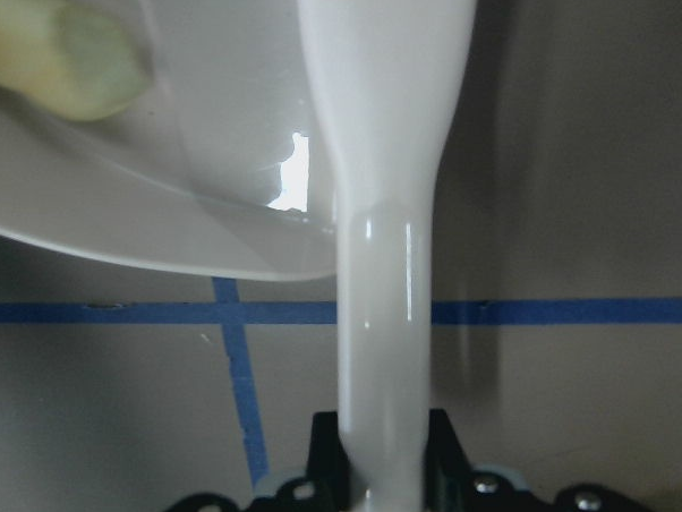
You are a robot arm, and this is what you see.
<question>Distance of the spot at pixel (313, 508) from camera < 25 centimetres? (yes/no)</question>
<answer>Yes</answer>
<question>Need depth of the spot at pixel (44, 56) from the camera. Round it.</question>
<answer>17 centimetres</answer>
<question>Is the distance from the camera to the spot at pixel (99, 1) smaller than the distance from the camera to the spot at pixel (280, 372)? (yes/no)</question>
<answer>Yes</answer>
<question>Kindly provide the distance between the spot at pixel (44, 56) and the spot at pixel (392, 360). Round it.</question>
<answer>15 centimetres</answer>
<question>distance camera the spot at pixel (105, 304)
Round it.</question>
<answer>22 centimetres</answer>
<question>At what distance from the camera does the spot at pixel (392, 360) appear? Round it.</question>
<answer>13 centimetres</answer>
